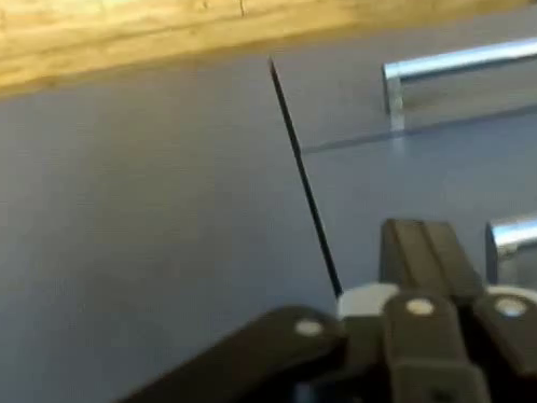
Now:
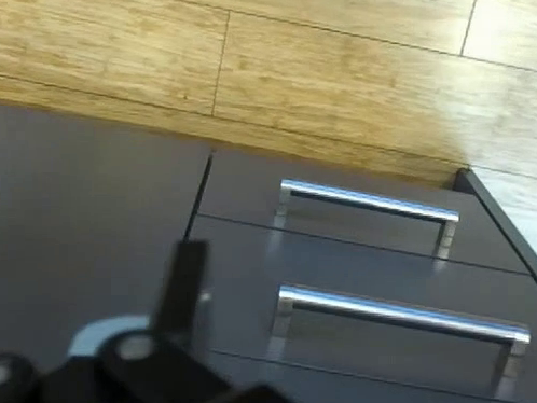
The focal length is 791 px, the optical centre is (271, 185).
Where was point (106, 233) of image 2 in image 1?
[211, 224]
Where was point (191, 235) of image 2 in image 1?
[310, 185]
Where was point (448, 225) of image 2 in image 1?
out of view
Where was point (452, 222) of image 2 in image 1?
out of view
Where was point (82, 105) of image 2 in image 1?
[92, 57]
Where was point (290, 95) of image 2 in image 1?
out of view
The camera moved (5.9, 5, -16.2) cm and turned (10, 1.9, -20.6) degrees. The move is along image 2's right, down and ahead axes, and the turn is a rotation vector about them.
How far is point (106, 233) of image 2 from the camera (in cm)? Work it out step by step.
In image 1: (211, 224)
Lens distortion: small
Without the rotation = (211, 224) rotated by (-10, -1.9, 20.6) degrees = (148, 333)
Shift in y = 333 - 233 = 100 px
Pixels from centre = 333 - 185 = 148 px
Depth = (focal length · move down - pixels from centre · move ahead) / shift = (791 · 5 - 148 · (-16.2)) / 100 = (3955 - (-2397.6)) / 100 = 6352.6 / 100 = 63.5 cm
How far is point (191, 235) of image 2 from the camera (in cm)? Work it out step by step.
In image 1: (310, 185)
Lens distortion: small
Without the rotation = (310, 185) rotated by (-10, -1.9, 20.6) degrees = (257, 331)
Shift in y = 331 - 235 = 96 px
Pixels from centre = 331 - 185 = 146 px
Depth = (focal length · move down - pixels from centre · move ahead) / shift = (791 · 5 - 146 · (-16.2)) / 96 = (3955 - (-2365.2)) / 96 = 6320.2 / 96 = 65.8 cm
